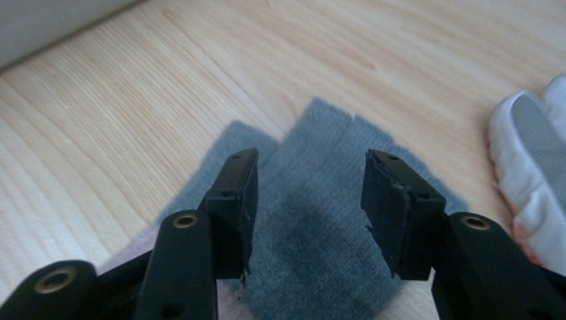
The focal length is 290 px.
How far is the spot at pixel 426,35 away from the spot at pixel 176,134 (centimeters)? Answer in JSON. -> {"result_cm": 17.7}
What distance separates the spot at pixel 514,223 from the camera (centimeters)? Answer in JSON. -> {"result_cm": 12.7}
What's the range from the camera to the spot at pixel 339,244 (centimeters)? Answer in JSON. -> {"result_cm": 10.0}
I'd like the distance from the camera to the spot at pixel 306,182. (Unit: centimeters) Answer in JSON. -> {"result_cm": 12.0}
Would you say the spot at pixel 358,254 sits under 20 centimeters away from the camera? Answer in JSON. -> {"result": true}
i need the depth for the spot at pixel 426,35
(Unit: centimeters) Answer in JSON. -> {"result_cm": 19.9}
